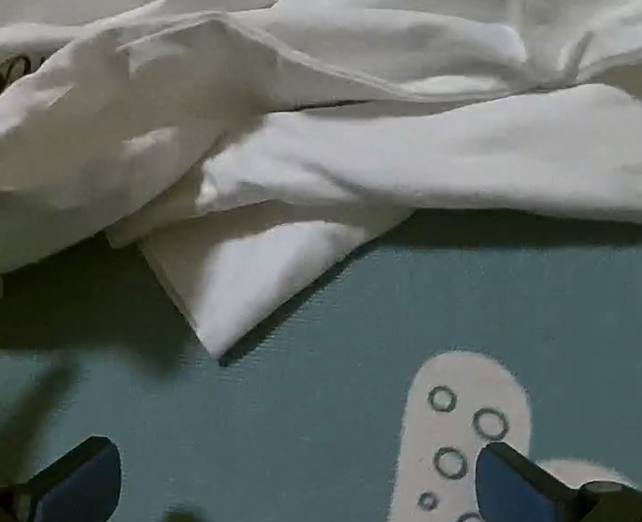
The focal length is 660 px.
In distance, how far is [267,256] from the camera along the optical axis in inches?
8.08

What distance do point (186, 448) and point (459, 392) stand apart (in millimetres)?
79

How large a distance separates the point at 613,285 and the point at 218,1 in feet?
0.589

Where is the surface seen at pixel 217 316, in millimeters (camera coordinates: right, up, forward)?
(-32, -17, 201)

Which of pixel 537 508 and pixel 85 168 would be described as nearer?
pixel 537 508

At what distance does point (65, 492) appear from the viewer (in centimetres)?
10.1

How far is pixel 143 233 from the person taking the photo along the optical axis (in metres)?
0.226

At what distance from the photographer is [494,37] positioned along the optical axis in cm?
18.5

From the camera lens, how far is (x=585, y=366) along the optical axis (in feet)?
0.532

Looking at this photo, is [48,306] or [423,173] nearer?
[423,173]

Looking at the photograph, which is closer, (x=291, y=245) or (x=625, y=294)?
(x=625, y=294)

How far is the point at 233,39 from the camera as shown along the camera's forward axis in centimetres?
19.6

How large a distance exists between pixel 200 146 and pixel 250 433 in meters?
0.090

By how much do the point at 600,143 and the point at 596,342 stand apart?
0.055m

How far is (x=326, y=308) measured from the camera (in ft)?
0.643

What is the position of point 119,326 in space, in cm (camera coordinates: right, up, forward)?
(-6.8, -2.1, 21.5)

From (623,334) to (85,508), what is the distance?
0.450 ft

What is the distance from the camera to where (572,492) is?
0.313 feet

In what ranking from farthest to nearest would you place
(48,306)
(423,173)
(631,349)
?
(48,306), (423,173), (631,349)

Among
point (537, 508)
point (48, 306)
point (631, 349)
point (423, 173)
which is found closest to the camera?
point (537, 508)

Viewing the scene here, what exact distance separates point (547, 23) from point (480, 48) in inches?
0.87

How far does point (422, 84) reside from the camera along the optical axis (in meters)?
0.193

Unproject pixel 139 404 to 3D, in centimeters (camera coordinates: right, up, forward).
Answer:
(-5.6, -4.4, 19.6)
